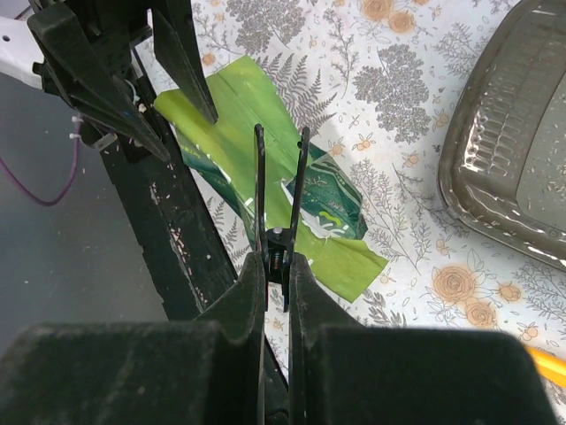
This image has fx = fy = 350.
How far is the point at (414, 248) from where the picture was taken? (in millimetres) 411 millimetres
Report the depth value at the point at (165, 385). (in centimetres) 3.1 centimetres
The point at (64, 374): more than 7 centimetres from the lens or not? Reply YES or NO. NO
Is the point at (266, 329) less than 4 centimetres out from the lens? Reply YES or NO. NO
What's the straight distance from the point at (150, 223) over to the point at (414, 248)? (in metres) 0.372 metres
